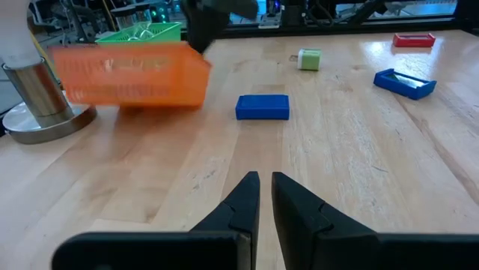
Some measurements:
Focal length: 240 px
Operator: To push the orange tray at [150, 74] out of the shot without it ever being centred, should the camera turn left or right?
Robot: right
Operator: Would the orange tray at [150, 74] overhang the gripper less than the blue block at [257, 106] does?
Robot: no
